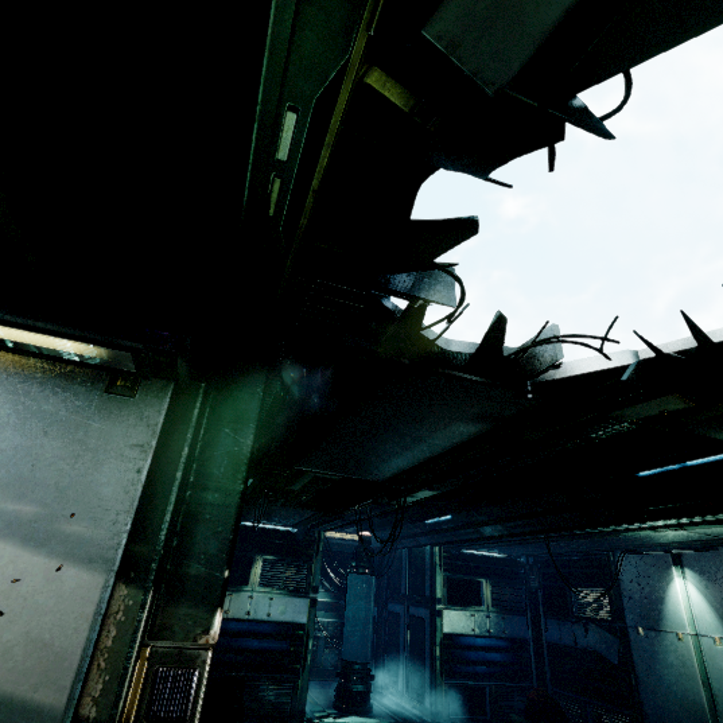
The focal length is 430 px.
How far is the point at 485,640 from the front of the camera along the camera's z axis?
42.6 feet

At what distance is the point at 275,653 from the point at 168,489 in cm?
1138

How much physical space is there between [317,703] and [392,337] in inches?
536

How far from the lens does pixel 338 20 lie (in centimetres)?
120

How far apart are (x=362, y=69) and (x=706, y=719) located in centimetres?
1309

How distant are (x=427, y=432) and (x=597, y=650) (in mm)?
11231

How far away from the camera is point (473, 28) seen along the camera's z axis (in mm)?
1181

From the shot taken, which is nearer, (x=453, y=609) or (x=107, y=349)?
(x=107, y=349)

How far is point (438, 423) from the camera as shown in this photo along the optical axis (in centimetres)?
407

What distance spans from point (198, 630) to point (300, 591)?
36.5ft

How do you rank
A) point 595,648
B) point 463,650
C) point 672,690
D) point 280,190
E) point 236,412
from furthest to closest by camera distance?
point 463,650, point 595,648, point 672,690, point 236,412, point 280,190

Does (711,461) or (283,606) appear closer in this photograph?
(711,461)

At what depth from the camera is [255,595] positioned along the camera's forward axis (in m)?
11.3

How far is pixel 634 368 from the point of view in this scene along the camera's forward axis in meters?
3.00

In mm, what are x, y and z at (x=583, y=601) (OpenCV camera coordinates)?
(6196, 6702, 12121)

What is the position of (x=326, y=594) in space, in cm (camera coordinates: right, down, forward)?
(-125, 820, 1515)

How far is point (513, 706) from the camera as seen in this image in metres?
12.4

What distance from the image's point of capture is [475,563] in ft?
45.8

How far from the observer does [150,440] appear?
7.02 feet

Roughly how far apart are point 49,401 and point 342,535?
1528cm

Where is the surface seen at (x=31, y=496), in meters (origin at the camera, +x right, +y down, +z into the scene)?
(-1.46, 0.59, 1.88)

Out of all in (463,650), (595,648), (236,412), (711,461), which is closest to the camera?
(236,412)
